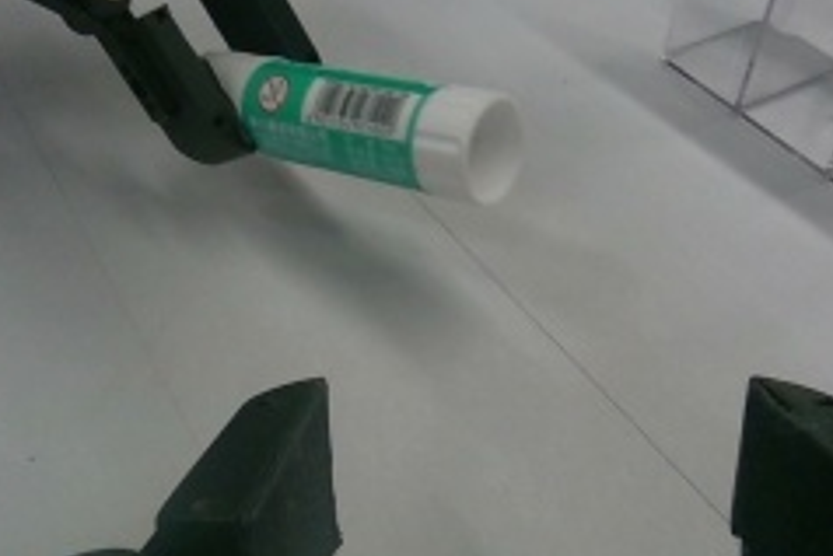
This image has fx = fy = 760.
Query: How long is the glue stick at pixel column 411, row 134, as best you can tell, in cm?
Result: It comes to about 7.3 cm.
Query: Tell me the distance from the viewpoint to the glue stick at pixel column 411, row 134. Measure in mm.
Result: Around 174 mm.
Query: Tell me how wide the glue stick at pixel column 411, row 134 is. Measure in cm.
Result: Around 2.3 cm, I'd say.
